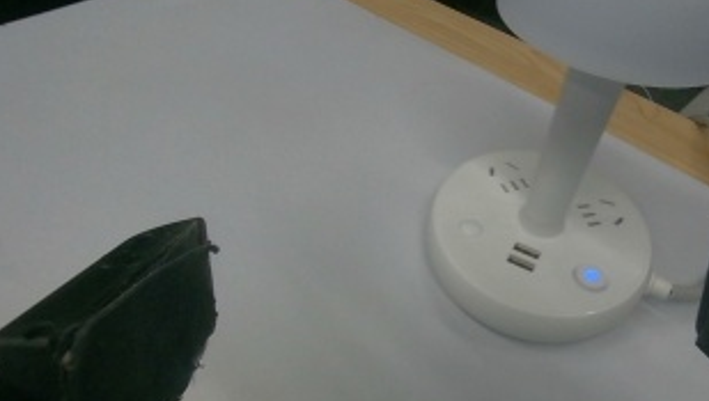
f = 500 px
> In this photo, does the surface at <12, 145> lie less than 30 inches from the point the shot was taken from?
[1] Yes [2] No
[1] Yes
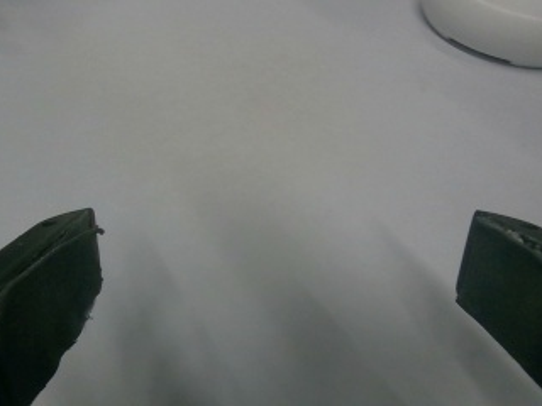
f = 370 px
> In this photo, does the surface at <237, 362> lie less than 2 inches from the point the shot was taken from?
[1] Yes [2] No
[2] No
